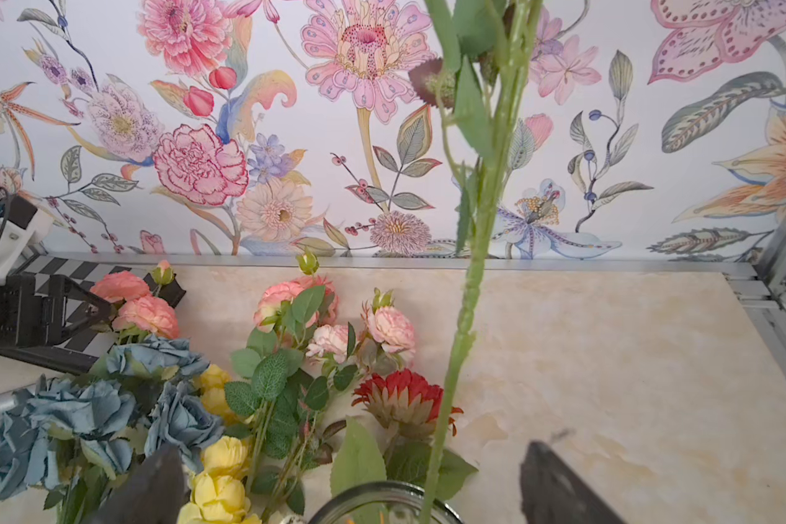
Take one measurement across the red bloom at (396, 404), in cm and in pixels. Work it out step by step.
Real size ~ 5.7 cm
Edges: (385, 427), (413, 372)
Size in the image = sqrt((413 - 385)**2 + (427 - 372)**2) = 62 px
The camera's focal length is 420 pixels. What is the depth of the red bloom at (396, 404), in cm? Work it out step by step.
Depth = focal length * real size / size in the image = 420 * 5.7 / 62 = 38.6 cm
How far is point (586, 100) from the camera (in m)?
0.454
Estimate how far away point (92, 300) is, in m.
0.479
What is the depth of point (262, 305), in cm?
50.0
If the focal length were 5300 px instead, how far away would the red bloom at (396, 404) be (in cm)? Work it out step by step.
Depth = focal length * real size / size in the image = 5300 * 5.7 / 62 = 487.3 cm
